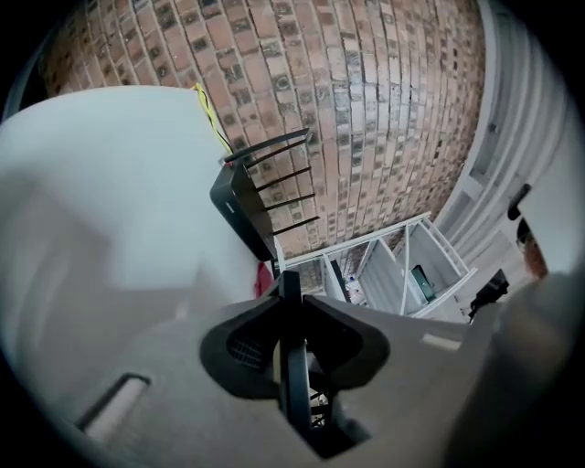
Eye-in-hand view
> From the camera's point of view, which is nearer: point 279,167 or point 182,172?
point 182,172
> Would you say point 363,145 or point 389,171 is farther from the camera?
point 389,171
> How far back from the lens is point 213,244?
approximately 0.192 m
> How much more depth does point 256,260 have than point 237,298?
approximately 0.152 m
